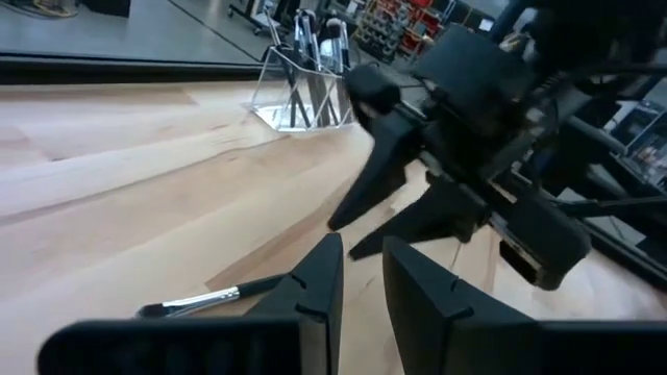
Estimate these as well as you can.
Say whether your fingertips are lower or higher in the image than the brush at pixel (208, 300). Higher.
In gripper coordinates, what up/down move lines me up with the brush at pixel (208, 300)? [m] Down 0.068 m.
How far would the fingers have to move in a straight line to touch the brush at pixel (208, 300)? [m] About 0.123 m.
